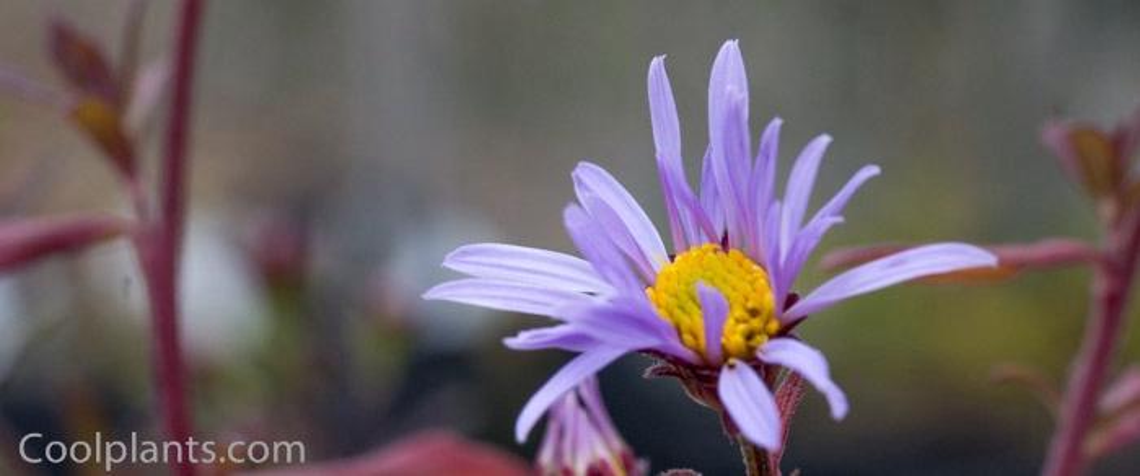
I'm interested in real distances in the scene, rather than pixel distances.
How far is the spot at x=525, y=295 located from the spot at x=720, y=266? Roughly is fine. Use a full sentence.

As the crow flies, the spot at x=525, y=295 to the spot at x=720, y=266 is 0.02 m.

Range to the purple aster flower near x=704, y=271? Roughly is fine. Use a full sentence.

The estimated depth of the purple aster flower near x=704, y=271 from the camera is 0.14 m.

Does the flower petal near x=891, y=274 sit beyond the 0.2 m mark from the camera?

No

